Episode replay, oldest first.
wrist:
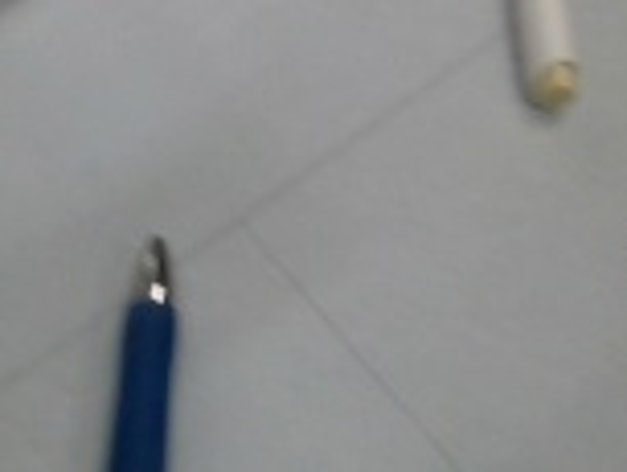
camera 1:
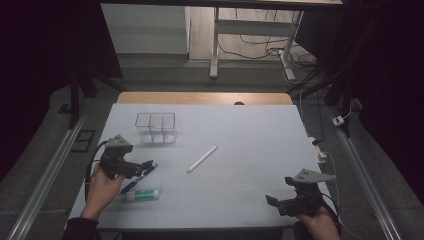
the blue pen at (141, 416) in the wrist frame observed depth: 16.6 centimetres
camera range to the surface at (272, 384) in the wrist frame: 18.6 centimetres
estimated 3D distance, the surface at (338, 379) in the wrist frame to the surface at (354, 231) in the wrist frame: 3.5 centimetres
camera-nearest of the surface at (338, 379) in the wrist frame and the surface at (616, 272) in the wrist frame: the surface at (338, 379) in the wrist frame
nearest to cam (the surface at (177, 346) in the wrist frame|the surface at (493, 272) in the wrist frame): the surface at (177, 346) in the wrist frame
